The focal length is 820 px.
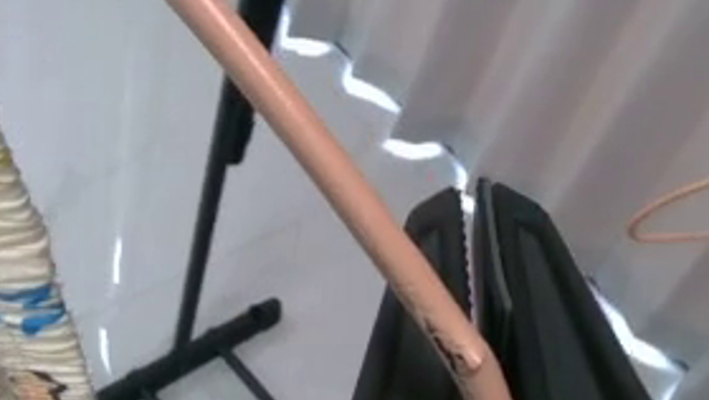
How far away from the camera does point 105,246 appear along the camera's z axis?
4.642 feet

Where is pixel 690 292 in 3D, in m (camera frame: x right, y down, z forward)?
(0.523, 0.143, 1.242)

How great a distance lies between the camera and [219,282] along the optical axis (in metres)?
1.42

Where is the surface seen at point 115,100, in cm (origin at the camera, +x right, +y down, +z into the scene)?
(-46.3, -19.5, 163.5)

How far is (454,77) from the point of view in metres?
1.56

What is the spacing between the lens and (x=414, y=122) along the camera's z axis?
5.508 ft

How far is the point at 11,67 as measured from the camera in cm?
163.0

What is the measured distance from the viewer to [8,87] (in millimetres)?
1596

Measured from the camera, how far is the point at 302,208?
1.56m

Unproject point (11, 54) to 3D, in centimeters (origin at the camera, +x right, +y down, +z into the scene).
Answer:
(-66.7, -28.4, 165.0)

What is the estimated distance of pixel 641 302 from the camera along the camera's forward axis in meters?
1.29

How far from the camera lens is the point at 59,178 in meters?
1.49
